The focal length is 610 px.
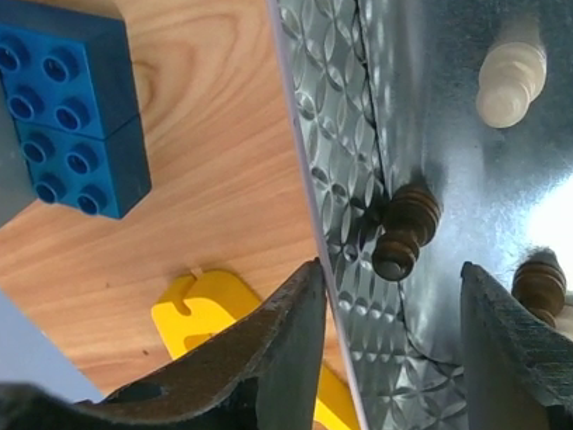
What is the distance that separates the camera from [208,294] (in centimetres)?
23.6

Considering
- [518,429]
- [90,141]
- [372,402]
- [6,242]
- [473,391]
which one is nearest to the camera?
[518,429]

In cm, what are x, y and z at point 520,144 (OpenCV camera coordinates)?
(6.3, -1.9, 15.5)

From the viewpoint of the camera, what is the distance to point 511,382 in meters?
0.079

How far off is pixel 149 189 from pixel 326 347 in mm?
90

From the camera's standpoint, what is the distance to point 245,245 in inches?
9.12

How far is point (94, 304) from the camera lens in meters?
0.293

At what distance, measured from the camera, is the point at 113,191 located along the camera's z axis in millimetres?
211

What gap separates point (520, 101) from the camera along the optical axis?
124mm

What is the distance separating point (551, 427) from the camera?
59 millimetres

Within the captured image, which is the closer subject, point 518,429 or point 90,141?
point 518,429

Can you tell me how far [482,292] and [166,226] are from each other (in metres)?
0.152

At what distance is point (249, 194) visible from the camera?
21.5 cm

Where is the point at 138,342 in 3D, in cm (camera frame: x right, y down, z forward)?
(-6.6, 5.9, 29.8)

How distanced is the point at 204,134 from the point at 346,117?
0.072 metres

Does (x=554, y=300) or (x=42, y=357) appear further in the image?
(x=42, y=357)

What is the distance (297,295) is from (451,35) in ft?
0.258

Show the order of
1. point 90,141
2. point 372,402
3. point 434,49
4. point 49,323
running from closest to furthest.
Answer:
1. point 434,49
2. point 372,402
3. point 90,141
4. point 49,323

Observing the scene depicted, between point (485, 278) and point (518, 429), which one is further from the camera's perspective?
point (485, 278)

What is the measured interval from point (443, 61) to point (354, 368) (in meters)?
0.085

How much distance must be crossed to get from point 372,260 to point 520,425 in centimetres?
8.9

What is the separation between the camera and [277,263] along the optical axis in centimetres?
23.0

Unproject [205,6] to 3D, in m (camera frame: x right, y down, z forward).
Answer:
(-0.022, -0.060, 0.179)
